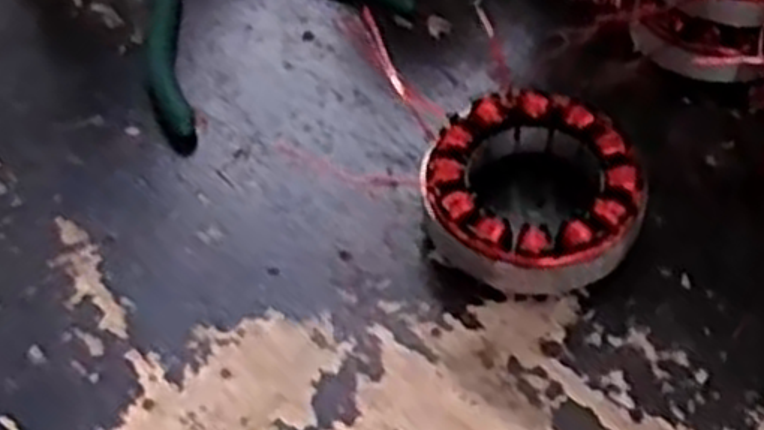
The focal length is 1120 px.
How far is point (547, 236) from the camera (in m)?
0.44
